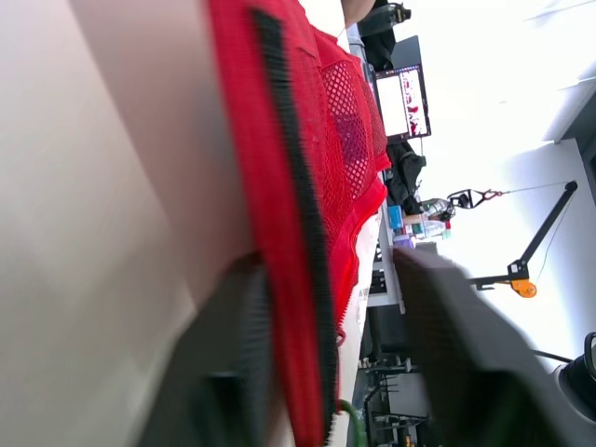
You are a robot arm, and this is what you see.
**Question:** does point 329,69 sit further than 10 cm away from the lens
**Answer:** Yes.

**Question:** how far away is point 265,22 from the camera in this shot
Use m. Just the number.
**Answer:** 0.079

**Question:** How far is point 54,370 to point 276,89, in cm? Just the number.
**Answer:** 7.4

